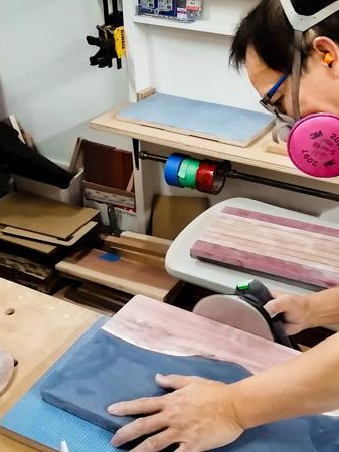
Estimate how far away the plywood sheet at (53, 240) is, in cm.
251.2
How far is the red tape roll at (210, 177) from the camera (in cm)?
215.2
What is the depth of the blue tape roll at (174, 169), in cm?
219.7
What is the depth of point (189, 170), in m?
2.17
